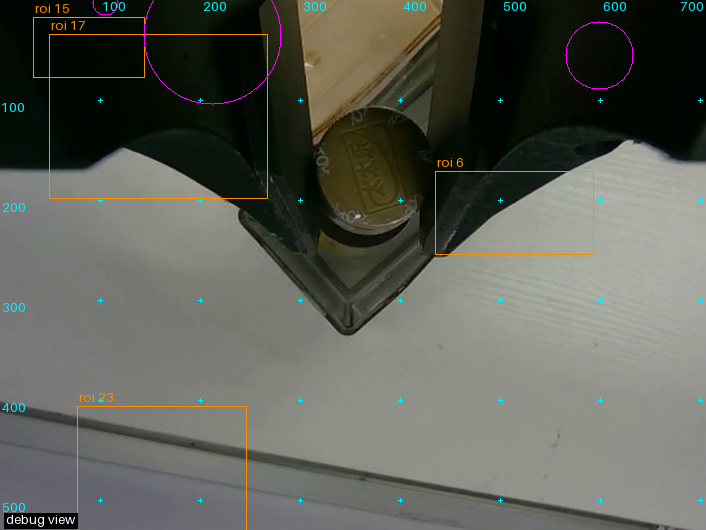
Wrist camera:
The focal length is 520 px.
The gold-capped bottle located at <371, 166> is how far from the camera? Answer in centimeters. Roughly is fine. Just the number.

12

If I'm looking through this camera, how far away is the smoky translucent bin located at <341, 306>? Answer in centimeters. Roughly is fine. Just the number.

25

